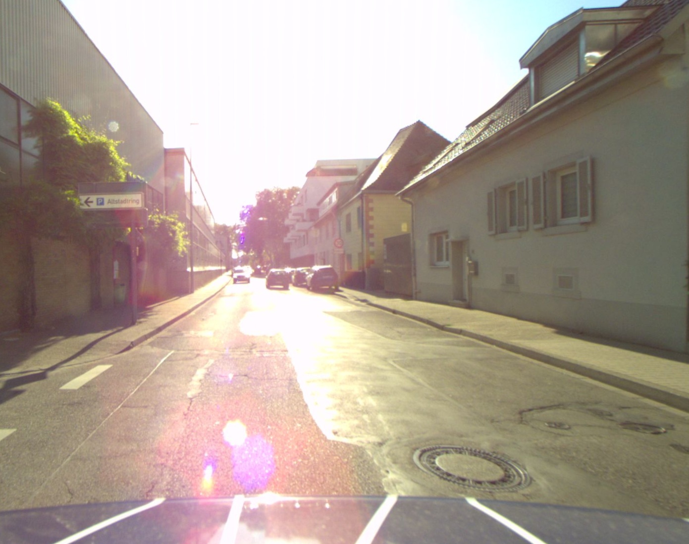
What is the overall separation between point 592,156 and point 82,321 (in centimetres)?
1269

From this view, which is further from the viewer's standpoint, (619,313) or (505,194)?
(505,194)

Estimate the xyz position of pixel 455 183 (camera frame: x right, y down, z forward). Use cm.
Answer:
(338, -292, 1618)

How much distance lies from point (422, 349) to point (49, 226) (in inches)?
320

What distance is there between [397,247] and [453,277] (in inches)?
317

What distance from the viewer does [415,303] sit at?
58.0ft

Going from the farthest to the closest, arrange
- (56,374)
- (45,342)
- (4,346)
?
(45,342), (4,346), (56,374)

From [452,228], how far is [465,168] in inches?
85.4

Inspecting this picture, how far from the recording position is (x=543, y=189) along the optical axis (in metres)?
11.3

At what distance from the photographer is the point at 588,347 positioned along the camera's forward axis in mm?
9121

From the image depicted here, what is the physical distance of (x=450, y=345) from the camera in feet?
31.7

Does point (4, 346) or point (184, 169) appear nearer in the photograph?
point (4, 346)

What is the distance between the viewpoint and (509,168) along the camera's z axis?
12.8 m

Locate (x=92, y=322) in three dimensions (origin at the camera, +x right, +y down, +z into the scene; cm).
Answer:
(-723, 147, 1164)

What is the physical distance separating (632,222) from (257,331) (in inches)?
296

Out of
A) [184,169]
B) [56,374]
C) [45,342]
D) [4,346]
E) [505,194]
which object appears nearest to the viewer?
[56,374]

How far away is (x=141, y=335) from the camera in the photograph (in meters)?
9.91

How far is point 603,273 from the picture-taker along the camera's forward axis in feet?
31.9

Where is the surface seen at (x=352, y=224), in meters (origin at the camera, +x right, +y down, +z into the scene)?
(0.17, -3.33, 32.71)

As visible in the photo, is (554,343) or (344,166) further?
(344,166)

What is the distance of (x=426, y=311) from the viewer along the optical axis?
49.4ft

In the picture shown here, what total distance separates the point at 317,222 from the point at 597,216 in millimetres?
42655

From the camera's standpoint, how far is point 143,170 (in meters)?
19.2
